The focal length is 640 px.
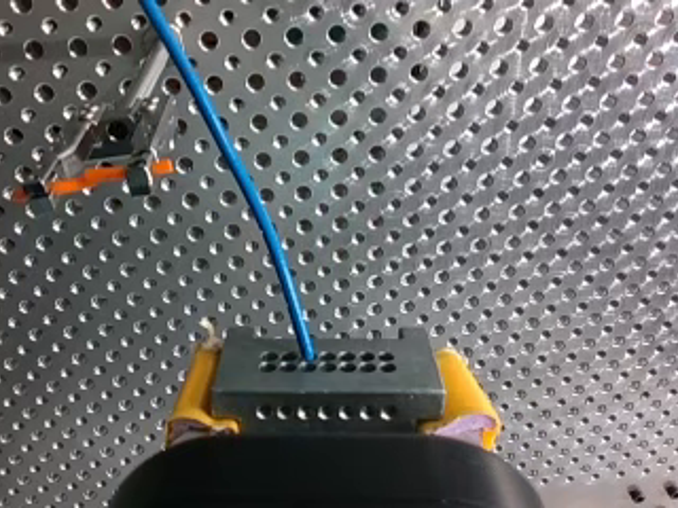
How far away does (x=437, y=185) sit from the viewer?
1.146ft

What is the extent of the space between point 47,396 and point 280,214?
192 mm

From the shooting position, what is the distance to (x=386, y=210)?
0.354 m

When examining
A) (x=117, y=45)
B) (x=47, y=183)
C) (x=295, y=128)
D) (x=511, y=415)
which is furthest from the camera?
(x=511, y=415)

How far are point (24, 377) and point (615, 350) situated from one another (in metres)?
0.375

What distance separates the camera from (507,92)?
0.329 m

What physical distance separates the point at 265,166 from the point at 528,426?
0.269 meters

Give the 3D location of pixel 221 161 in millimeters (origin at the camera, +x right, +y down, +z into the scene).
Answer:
(-62, -49, 336)

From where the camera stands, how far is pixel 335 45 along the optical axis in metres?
0.307

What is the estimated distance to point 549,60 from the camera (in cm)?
32.3

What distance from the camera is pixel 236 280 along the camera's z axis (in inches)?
14.39

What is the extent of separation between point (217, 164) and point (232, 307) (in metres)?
0.090

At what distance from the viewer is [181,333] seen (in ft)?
1.246

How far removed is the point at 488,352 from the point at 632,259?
0.336ft

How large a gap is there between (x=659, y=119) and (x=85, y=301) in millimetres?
331

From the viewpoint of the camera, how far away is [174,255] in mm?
353

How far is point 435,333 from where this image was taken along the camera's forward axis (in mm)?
404

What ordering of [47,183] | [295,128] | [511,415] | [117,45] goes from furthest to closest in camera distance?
[511,415] > [295,128] > [117,45] > [47,183]

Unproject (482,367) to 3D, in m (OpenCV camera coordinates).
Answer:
(0.094, 0.074, 0.419)

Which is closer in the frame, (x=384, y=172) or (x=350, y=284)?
(x=384, y=172)

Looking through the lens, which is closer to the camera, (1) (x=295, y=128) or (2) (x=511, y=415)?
(1) (x=295, y=128)

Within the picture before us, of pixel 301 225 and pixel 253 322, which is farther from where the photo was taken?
pixel 253 322

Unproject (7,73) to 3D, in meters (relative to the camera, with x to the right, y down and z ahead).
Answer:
(-0.154, -0.084, 0.297)
